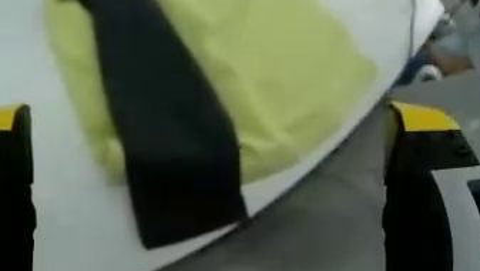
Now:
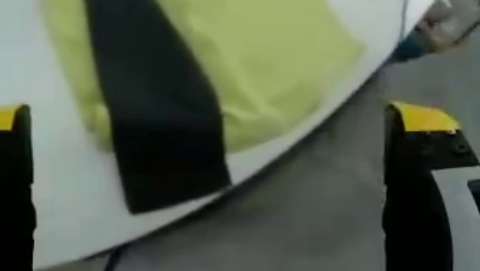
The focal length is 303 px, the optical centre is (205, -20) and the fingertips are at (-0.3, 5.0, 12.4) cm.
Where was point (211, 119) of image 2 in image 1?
[228, 151]
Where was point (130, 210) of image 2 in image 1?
[144, 245]
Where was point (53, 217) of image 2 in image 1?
[63, 252]
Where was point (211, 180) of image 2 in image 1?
[227, 212]
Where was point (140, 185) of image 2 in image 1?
[155, 220]
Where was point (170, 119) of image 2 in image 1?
[186, 152]
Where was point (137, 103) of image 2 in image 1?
[150, 135]
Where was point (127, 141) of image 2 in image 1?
[141, 176]
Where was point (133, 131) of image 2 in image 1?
[148, 167]
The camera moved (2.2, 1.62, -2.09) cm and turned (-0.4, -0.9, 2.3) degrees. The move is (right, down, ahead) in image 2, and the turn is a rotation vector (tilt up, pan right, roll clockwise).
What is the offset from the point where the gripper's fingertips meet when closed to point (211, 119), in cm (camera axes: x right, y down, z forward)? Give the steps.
In image 1: (228, 151)
Lens distortion: too large to triangulate
Depth: about 23.4 cm
Right of the camera: about 0.5 cm
Down from the camera: about 11.5 cm
Offset = (right, down, depth) - fingertips = (0.5, 11.5, 23.4) - (-0.3, 5.0, 12.4) = (0.8, 6.5, 11.0) cm
Would the fingertips close on that exact spot? no
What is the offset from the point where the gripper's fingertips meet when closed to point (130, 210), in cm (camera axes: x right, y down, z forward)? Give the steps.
In image 1: (144, 245)
Lens distortion: too large to triangulate
Depth: about 17.2 cm
Right of the camera: about -5.6 cm
Down from the camera: about 17.1 cm
Offset = (right, down, depth) - fingertips = (-5.6, 17.1, 17.2) - (-0.3, 5.0, 12.4) = (-5.3, 12.1, 4.8) cm
Would the fingertips close on that exact spot? no
